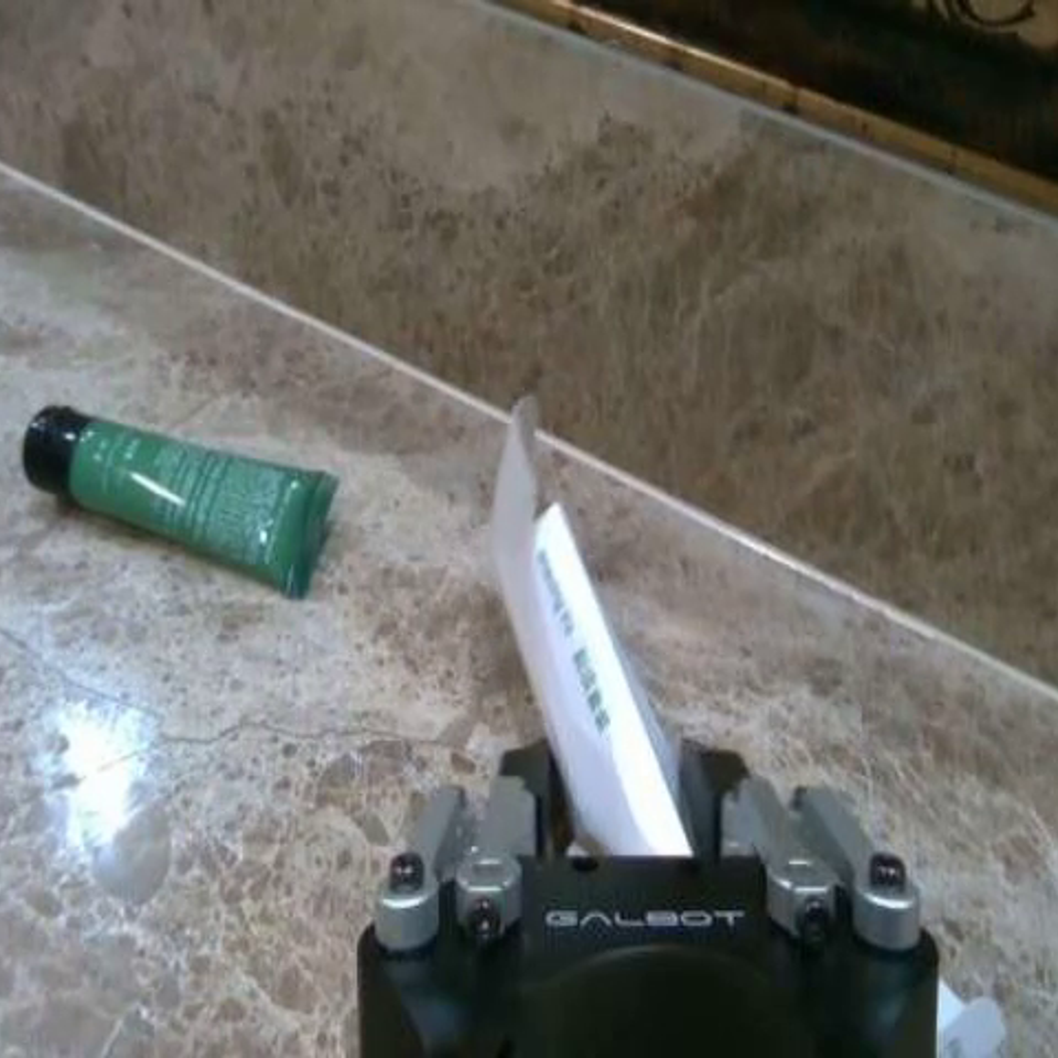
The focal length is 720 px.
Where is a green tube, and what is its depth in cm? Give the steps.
Position in the image: (181, 490)
Edge pixels: (22, 462), (325, 539)
Span in the image = sqrt((325 - 22)**2 + (539 - 462)**2) = 313 px
Actual span ~ 10.2 cm
Depth = focal length * actual span / span in the image = 720 * 10.2 / 313 = 23.5 cm
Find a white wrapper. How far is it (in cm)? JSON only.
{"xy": [574, 662], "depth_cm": 19.1}
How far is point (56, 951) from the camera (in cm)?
18.0
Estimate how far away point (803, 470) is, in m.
0.278
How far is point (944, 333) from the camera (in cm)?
23.6
